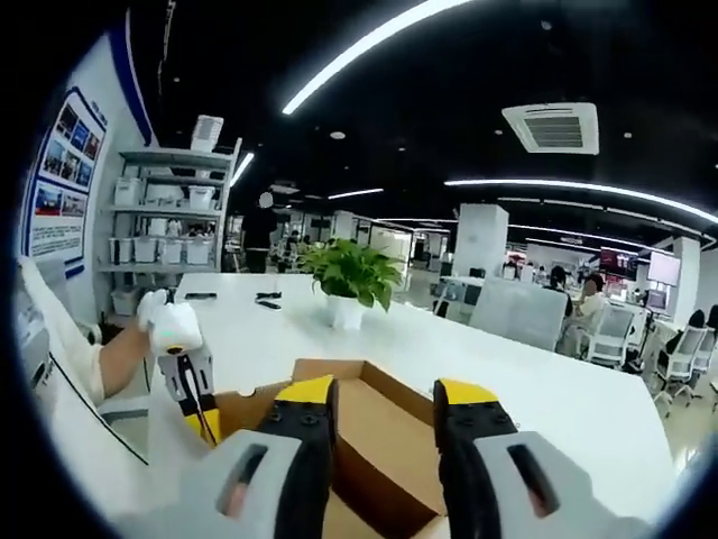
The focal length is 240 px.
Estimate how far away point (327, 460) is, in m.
0.058
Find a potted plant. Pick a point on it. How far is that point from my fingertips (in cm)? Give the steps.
Where the fingertips would meet: pixel (397, 370), depth ~ 12.8 cm
Potted plant: pixel (355, 275), depth ~ 78.9 cm
Ahead = object depth - fingertip depth = 78.9 - 12.8 = 66.1 cm
Right of the fingertips ~ -8.8 cm
Down from the fingertips ~ -4.8 cm
Total distance = sqrt(ahead**2 + right**2 + down**2) = sqrt(66.1**2 + (-8.8)**2 + (-4.8)**2) = 66.9 cm
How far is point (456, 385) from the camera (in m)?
0.092
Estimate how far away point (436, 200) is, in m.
5.139
